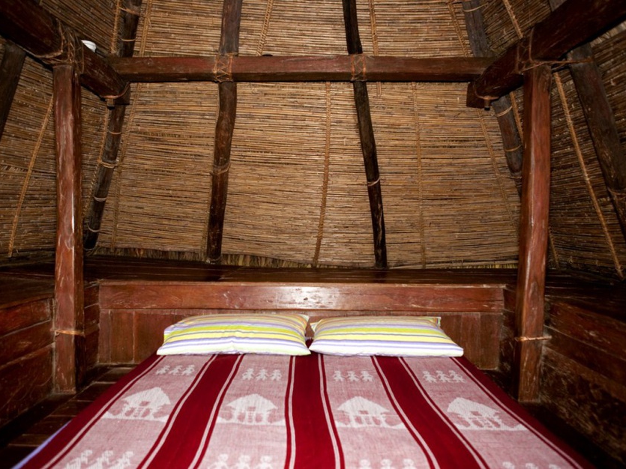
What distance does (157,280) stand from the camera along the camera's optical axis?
2.41 m

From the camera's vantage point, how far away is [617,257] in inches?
105

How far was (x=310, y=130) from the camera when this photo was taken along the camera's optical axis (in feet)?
9.81

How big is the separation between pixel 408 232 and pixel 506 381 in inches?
54.5

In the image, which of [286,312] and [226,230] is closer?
[286,312]

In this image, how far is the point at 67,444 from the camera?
118cm

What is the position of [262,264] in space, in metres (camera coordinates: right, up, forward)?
(-0.45, -0.27, 3.38)

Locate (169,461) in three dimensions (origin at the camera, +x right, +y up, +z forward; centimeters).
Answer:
(-42, -66, 112)

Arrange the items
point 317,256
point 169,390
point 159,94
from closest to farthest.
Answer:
point 169,390, point 159,94, point 317,256

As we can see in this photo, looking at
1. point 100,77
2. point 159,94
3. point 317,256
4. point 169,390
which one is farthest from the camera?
point 317,256

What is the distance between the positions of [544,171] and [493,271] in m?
1.40

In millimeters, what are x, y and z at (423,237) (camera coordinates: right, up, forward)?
(944, -22, 3345)

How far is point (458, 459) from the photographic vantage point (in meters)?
1.17

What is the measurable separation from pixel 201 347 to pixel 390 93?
218 centimetres

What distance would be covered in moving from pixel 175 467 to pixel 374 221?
239 cm

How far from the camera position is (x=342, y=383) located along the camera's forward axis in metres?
1.70

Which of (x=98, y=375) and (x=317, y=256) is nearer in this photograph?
(x=98, y=375)

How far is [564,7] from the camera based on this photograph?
171 cm

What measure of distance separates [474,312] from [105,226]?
3.02 meters

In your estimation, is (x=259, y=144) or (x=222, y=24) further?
(x=259, y=144)

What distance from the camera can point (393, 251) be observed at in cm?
339

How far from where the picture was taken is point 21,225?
2774mm

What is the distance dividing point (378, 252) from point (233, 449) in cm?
232
